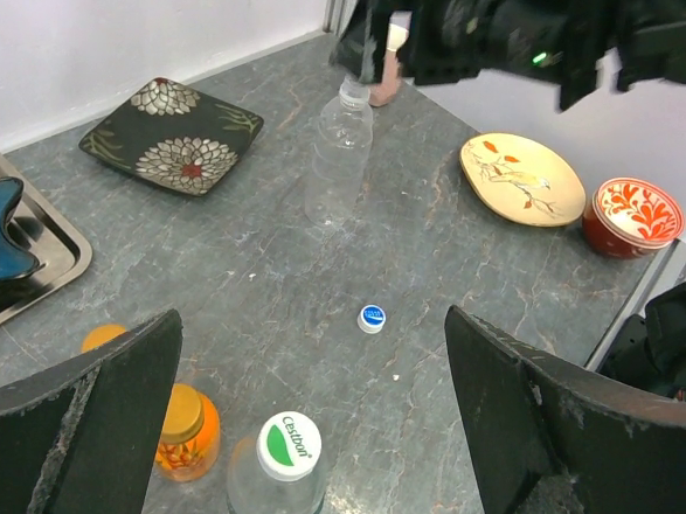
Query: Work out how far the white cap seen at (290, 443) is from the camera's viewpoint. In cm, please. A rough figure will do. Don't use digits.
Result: twenty-three centimetres
